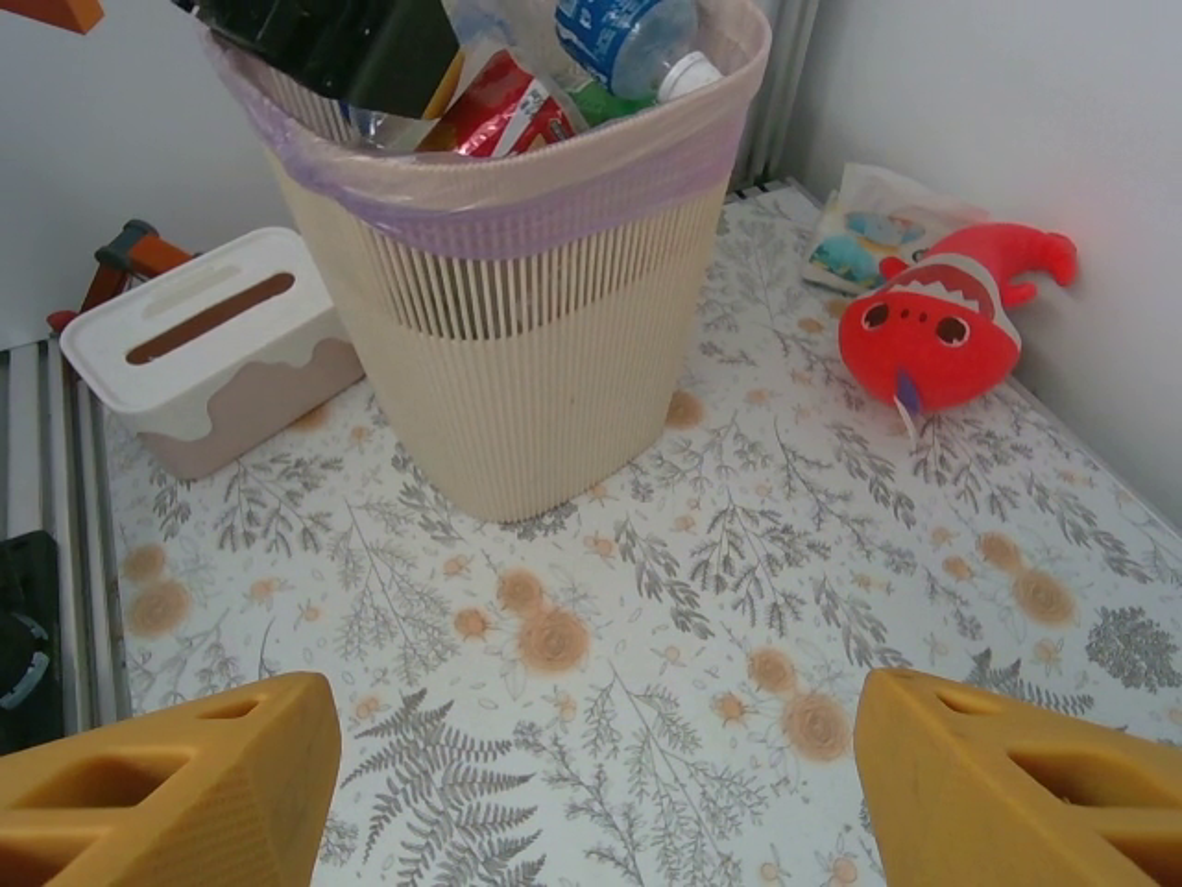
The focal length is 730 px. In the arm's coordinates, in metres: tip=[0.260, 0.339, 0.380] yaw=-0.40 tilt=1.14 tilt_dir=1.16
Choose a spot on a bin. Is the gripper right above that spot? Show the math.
Bin: pixel (514, 294)
Spot straight below the gripper: below the image
Error right in the image ≈ -0.035 m
Error up in the image ≈ 0.246 m
Image right, in the arm's axes = (cos(yaw), sin(yaw)) = (cos(-0.40), sin(-0.40)) = (0.921, -0.389)
Image up, in the arm's axes = (-sin(yaw), cos(yaw)) = (0.389, 0.921)
Move = error right × image right + error up × image up = -0.035 × (0.921, -0.389) + 0.246 × (0.389, 0.921) = (0.063, 0.240) m
Goal = tip + move = (0.260, 0.339) + (0.063, 0.240) = (0.323, 0.579) m
Length of the move = √(0.063² + 0.240²) = 0.248 m
Lined up (within 0.02 m)? 0.248 ≥ 0.02, so no
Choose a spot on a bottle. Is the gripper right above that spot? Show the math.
Bottle: pixel (634, 45)
Spot straight below the gripper: below the image
Error right in the image ≈ 0.023 m
Error up in the image ≈ 0.345 m
Image right, in the arm's axes = (cos(yaw), sin(yaw)) = (cos(-0.40), sin(-0.40)) = (0.921, -0.389)
Image up, in the arm's axes = (-sin(yaw), cos(yaw)) = (0.389, 0.921)
Move = error right × image right + error up × image up = 0.023 × (0.921, -0.389) + 0.345 × (0.389, 0.921) = (0.155, 0.309) m
Goal = tip + move = (0.260, 0.339) + (0.155, 0.309) = (0.415, 0.648) m
Length of the move = √(0.155² + 0.309²) = 0.346 m
Lined up (within 0.02 m)? 0.346 ≥ 0.02, so no
